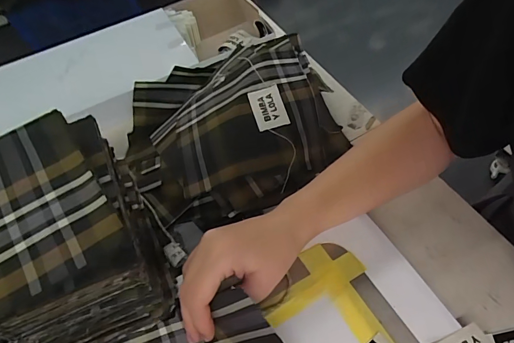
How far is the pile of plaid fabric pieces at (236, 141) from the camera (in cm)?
43.1
